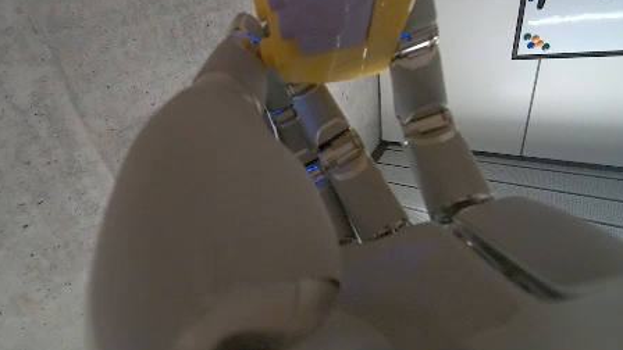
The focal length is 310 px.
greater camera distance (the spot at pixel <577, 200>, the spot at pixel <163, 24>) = The spot at pixel <577, 200>.
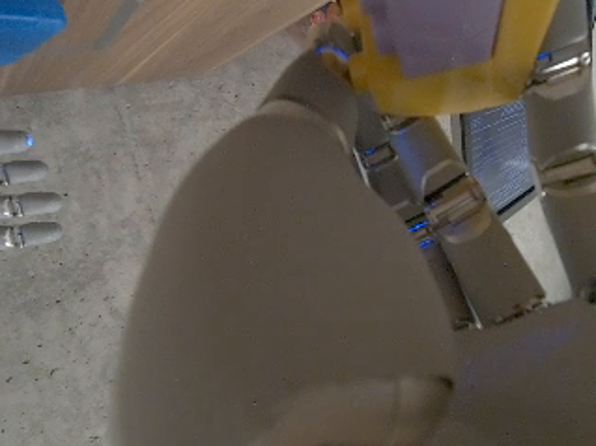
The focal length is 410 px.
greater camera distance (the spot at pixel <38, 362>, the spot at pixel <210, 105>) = The spot at pixel <210, 105>.
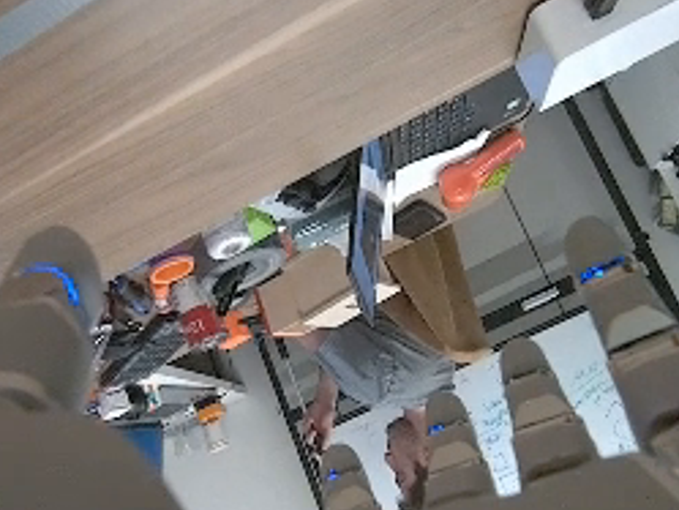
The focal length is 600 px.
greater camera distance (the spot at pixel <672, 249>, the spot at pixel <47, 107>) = The spot at pixel <672, 249>.
